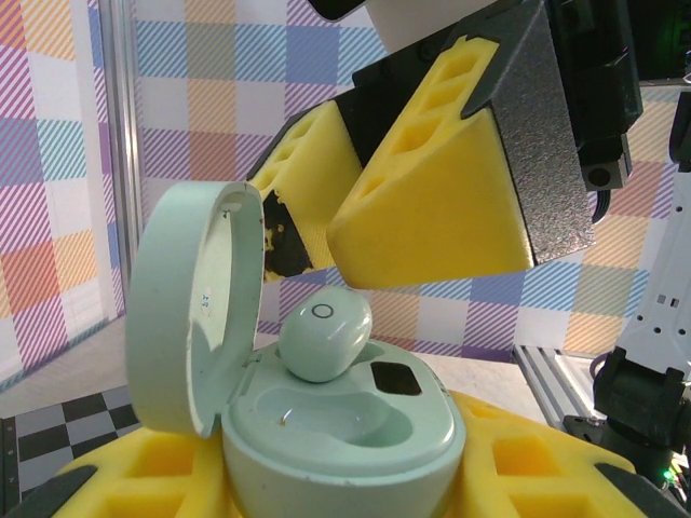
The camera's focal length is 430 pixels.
### How far from the mint earbud near (324, 337) is the mint charging case near (346, 431) in cm?
Approximately 1.7 centimetres.

### Depth comparison between the spot at pixel (384, 70) and the spot at pixel (376, 234): which is farther?
The spot at pixel (384, 70).

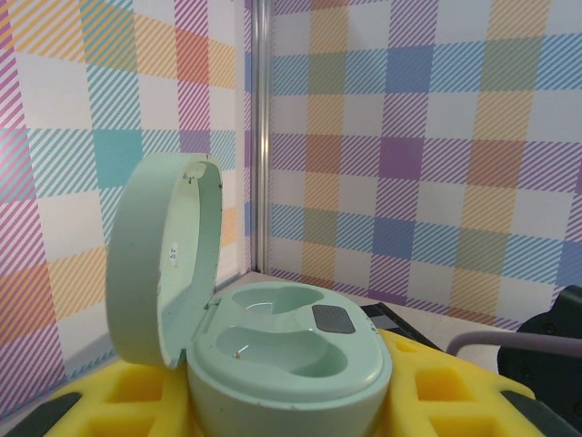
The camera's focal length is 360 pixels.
### How far from the case near (291, 350) is the spot at pixel (128, 330) in cm?
Approximately 3.1 centimetres.

### Depth comparison between the case near (291, 350) and the spot at pixel (59, 26): which is farther?
The spot at pixel (59, 26).

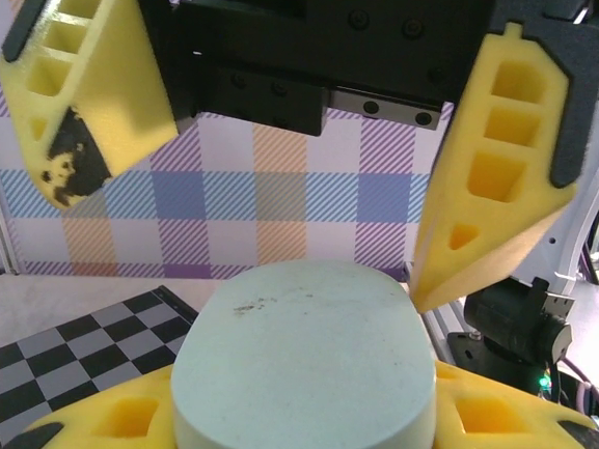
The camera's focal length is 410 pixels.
### How far from the mint-green case near (303, 375) is the spot at pixel (219, 146) in cm?
Approximately 64.9 centimetres.

### Depth comparison between the spot at pixel (219, 146) and the mint-green case near (303, 375): which is farther?
The spot at pixel (219, 146).

